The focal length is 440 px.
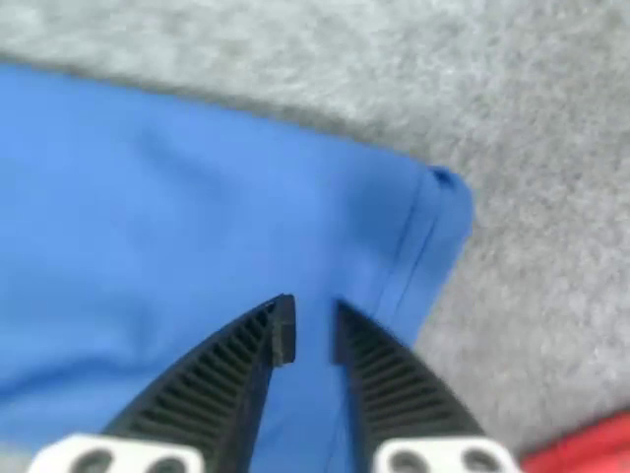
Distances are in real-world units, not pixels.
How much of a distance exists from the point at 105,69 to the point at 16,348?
10.8 centimetres

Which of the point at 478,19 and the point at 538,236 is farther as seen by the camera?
the point at 538,236

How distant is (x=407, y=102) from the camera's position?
14.5 centimetres

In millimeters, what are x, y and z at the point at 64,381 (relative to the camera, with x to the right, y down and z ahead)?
(-97, 54, 166)

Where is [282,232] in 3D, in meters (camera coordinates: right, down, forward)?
(-0.014, -0.002, 0.149)

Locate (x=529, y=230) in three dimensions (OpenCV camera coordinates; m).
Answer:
(0.074, -0.002, 0.162)

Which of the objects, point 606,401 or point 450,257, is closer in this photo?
point 450,257

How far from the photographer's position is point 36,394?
0.167 m

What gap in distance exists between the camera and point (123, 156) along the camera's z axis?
149 millimetres

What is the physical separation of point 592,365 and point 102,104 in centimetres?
20.9

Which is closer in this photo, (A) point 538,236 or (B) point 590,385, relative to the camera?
(A) point 538,236

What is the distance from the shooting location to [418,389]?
3.67 inches

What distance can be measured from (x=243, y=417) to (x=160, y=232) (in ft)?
0.281

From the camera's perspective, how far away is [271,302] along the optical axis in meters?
0.127

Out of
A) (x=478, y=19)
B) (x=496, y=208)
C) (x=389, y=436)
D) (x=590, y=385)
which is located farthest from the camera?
(x=590, y=385)

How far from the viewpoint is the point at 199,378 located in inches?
3.74

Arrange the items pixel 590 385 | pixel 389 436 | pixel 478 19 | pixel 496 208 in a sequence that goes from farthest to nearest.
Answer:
pixel 590 385 → pixel 496 208 → pixel 478 19 → pixel 389 436

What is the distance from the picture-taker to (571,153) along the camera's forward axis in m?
0.152

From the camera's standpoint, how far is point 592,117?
148mm

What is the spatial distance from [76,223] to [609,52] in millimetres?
186

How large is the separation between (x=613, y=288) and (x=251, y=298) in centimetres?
13.8

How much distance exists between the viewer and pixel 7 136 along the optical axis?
0.480 ft

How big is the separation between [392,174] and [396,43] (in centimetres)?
4.0
